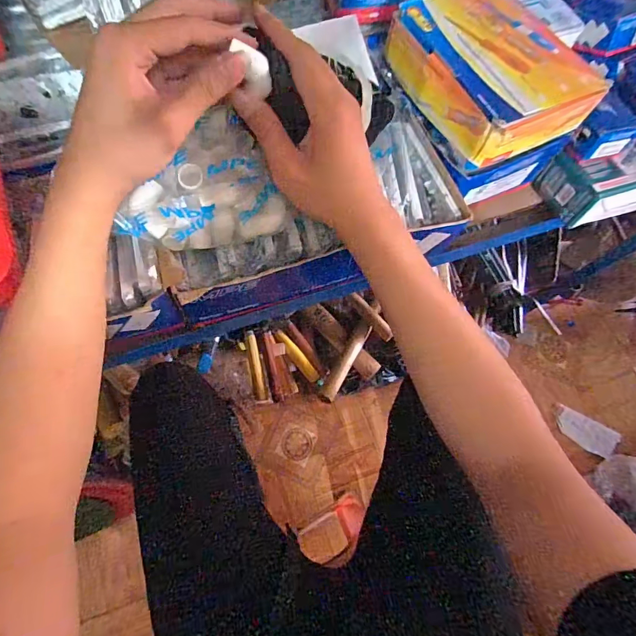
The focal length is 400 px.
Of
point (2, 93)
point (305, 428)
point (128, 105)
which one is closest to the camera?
point (128, 105)

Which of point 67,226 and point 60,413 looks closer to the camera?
point 67,226

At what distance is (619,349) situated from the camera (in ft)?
4.238

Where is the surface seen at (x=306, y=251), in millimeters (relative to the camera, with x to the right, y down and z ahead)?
(-12, -62, 374)

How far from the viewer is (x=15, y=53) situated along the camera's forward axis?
411mm

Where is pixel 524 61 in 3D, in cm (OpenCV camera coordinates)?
(19.4, -24.4, 38.7)

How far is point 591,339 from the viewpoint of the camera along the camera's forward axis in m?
1.319

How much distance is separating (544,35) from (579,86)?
2.90 inches

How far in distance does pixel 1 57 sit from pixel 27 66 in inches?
0.93

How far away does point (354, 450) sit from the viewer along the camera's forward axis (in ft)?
3.562

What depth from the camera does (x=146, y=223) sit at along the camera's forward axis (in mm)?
325

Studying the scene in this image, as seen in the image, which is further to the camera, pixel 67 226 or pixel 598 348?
pixel 598 348

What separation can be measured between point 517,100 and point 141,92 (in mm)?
321

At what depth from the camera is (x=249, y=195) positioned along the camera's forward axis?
32.6 centimetres

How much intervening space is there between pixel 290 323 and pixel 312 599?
0.518m

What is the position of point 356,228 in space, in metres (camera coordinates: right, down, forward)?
(0.031, -0.075, 0.337)

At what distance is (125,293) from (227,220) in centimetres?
11.0

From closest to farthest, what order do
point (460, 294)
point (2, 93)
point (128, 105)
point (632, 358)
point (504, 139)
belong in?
1. point (128, 105)
2. point (504, 139)
3. point (2, 93)
4. point (460, 294)
5. point (632, 358)

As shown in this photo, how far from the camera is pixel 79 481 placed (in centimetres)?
32.1

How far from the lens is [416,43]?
1.314 feet

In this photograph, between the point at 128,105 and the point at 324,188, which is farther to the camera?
the point at 324,188

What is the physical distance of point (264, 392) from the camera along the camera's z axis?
0.832 meters

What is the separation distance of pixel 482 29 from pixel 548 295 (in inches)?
34.77
